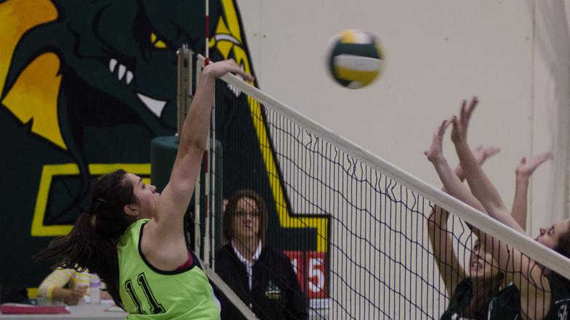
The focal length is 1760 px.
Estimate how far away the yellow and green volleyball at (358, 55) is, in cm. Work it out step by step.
Endpoints: (355, 29), (355, 89)
Actual span ~ 28.6 cm
Span in pixels = 89 - 29 = 60 px
Distance from the camera = focal length * actual span / span in pixels = 1760 * 28.6 / 60 = 838.9 cm
